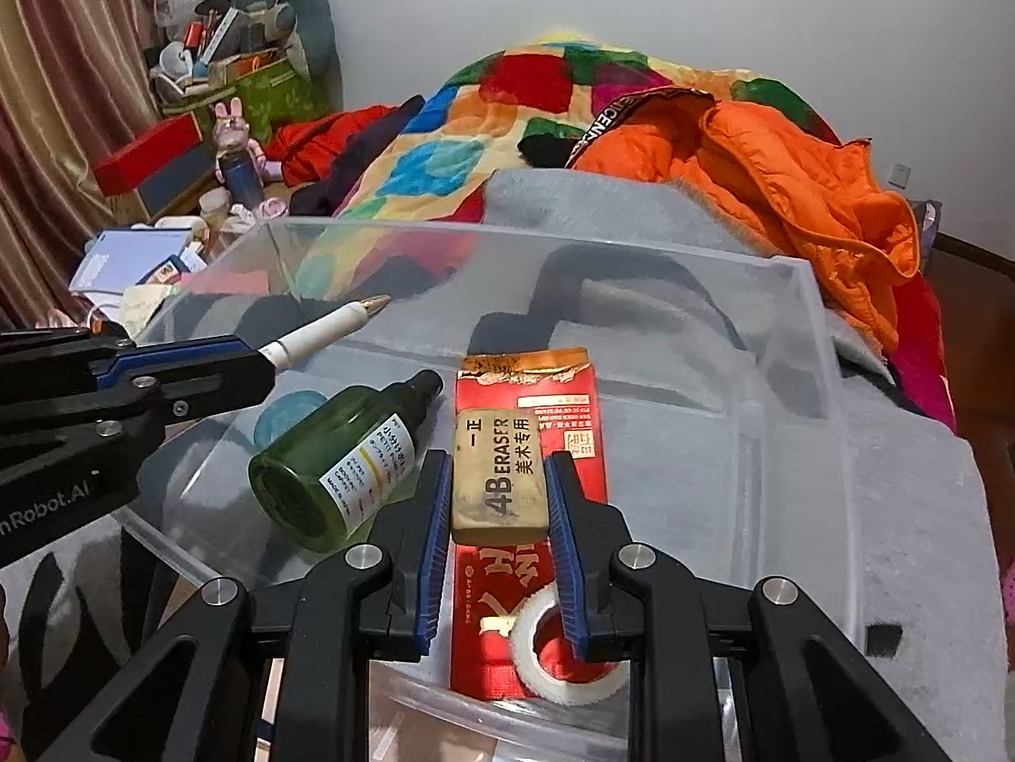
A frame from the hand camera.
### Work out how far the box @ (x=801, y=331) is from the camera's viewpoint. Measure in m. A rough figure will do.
The box @ (x=801, y=331) is at a depth of 0.13 m.

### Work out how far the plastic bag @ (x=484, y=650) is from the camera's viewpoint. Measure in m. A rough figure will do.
The plastic bag @ (x=484, y=650) is at a depth of 0.13 m.

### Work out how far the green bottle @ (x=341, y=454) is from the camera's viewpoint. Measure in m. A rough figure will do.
The green bottle @ (x=341, y=454) is at a depth of 0.15 m.

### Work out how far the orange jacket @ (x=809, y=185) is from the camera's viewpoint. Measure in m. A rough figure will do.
The orange jacket @ (x=809, y=185) is at a depth of 0.33 m.

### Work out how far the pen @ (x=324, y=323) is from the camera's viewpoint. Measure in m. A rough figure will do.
The pen @ (x=324, y=323) is at a depth of 0.17 m.

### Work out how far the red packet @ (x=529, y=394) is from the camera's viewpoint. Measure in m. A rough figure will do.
The red packet @ (x=529, y=394) is at a depth of 0.18 m.

